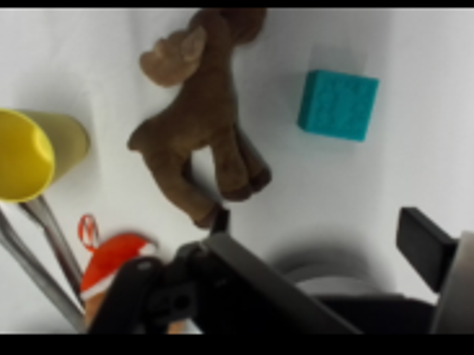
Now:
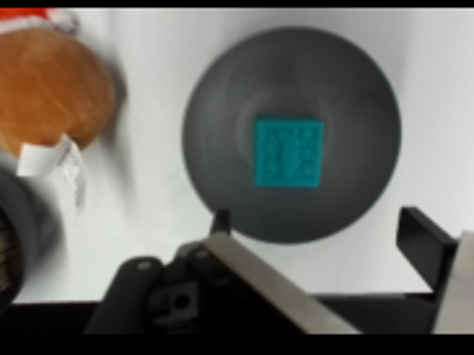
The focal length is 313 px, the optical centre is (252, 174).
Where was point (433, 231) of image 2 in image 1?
on the gripper
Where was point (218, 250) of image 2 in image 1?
on the gripper
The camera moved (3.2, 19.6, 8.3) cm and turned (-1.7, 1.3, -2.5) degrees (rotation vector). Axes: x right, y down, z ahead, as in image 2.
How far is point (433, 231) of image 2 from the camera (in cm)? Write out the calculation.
Same point in image 1: it moves with the camera, so can't triangulate
Estimated depth ≈ 12.1 cm
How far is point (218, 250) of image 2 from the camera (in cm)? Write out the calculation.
Same point in image 1: it moves with the camera, so can't triangulate
Estimated depth ≈ 10.4 cm
